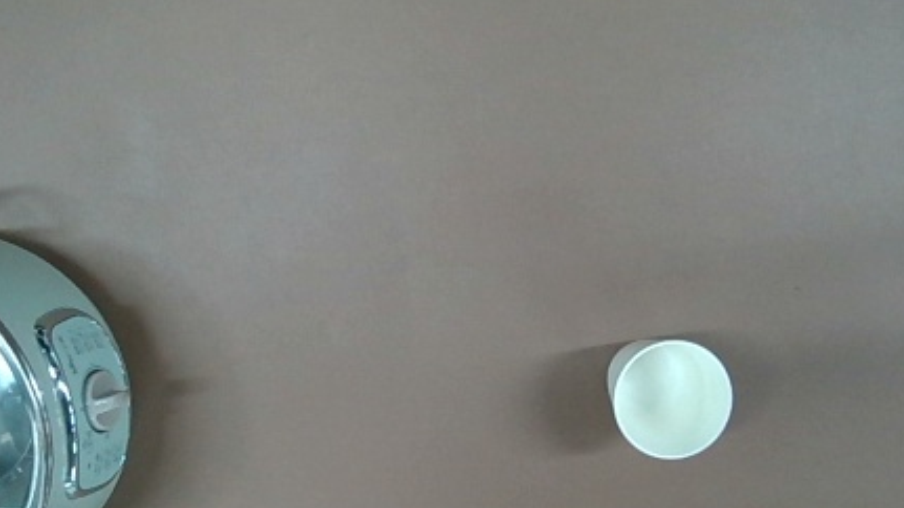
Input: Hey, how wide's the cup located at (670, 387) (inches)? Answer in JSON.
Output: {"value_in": 3.1}
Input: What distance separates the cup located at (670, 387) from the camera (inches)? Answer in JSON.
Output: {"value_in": 22.6}
